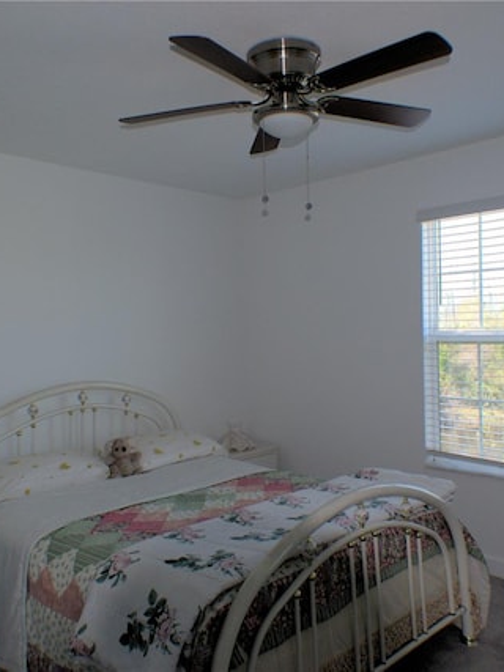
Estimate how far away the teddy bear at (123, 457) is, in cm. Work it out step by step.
Edge pixels: (123, 437), (123, 477)
Physical size ≈ 23.1 cm
Apparent size = 477 - 437 = 40 px
Focal length ≈ 580 px
Distance = focal length * physical size / apparent size = 580 * 23.1 / 40 = 334.9 cm
